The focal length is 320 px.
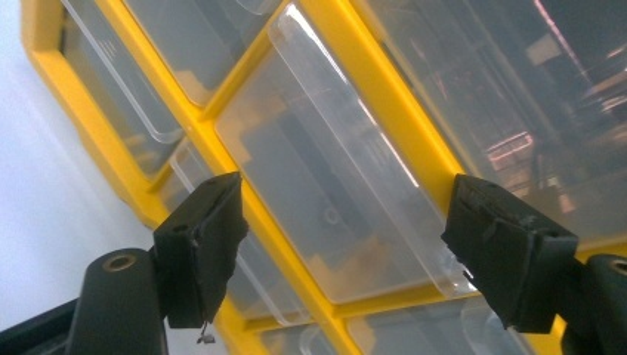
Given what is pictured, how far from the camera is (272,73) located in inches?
5.17

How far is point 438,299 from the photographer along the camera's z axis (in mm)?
124

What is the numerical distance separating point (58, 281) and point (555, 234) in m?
0.250

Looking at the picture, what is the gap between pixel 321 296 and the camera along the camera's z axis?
6.55 inches

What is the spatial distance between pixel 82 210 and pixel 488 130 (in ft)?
0.813

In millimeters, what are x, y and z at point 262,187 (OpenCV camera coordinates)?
(-25, 5, 162)

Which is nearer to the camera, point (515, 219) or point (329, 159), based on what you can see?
point (515, 219)

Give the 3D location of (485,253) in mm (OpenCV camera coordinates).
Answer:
(41, 18, 75)

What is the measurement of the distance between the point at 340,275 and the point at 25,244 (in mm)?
193

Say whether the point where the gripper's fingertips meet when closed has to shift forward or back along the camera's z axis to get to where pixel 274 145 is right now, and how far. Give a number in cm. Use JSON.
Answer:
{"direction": "forward", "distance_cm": 3.5}

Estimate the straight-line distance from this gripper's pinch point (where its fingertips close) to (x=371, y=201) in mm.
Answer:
23

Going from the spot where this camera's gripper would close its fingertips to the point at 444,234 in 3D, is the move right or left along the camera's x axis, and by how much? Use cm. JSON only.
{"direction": "right", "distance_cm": 3.3}

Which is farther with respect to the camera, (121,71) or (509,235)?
(121,71)

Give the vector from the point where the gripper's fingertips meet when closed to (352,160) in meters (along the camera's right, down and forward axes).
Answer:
(0.005, -0.012, 0.002)

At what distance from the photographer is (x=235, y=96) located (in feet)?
0.485

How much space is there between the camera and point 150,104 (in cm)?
17.4

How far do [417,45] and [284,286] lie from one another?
0.435 ft

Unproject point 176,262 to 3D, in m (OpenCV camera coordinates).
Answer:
(-0.029, 0.018, 0.068)

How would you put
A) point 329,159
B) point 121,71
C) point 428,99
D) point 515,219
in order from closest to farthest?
point 515,219 < point 428,99 < point 329,159 < point 121,71

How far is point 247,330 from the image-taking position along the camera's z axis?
0.227 metres

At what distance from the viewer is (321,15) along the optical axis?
0.104 meters

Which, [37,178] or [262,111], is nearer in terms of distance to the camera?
[262,111]

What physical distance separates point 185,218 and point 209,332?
202mm

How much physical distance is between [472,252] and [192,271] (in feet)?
0.218

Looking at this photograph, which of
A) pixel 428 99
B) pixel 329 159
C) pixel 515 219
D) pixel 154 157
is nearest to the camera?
pixel 515 219

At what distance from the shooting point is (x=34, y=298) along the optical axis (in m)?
0.187

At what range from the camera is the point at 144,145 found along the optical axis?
0.210m
